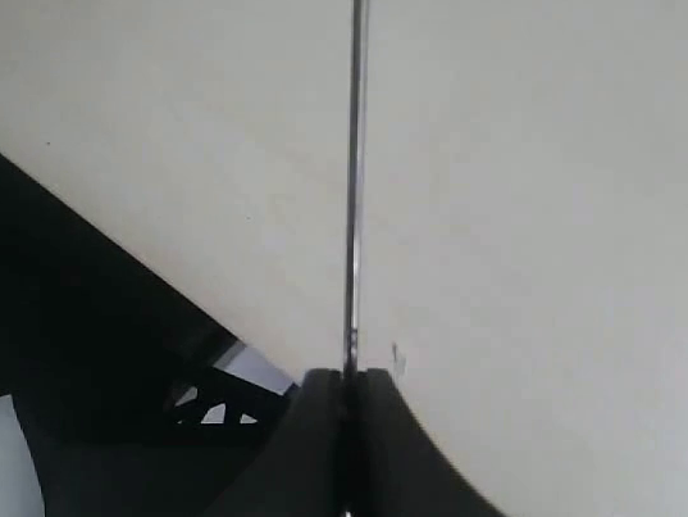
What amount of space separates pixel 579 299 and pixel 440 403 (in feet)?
0.238

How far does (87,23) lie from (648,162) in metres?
0.225

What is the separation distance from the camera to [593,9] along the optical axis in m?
0.231

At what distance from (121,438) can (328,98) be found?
21.6cm

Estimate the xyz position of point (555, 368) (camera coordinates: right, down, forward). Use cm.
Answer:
(8.8, 4.6, 26.4)

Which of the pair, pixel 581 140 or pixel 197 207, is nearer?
pixel 581 140

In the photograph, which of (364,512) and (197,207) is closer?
(364,512)

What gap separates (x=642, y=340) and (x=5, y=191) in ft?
0.891

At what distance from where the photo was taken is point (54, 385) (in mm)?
334

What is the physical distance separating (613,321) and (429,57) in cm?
12.8

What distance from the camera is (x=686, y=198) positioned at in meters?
0.243

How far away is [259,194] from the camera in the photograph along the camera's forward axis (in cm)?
25.9

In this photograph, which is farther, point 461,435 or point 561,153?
point 461,435

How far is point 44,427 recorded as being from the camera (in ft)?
1.186

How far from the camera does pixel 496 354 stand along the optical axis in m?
0.265

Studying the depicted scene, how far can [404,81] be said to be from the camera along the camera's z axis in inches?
9.58

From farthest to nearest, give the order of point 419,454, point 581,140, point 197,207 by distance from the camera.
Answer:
point 197,207 → point 581,140 → point 419,454

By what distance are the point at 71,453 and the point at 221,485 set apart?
10.7cm

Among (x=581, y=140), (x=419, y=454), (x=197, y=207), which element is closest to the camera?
(x=419, y=454)

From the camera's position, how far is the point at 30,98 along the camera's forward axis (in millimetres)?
260

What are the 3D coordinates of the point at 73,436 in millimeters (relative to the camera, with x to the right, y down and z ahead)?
(-149, 98, 354)

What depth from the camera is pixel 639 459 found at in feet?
0.884

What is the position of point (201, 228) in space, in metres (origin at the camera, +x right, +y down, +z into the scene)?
(-0.060, -0.012, 0.266)
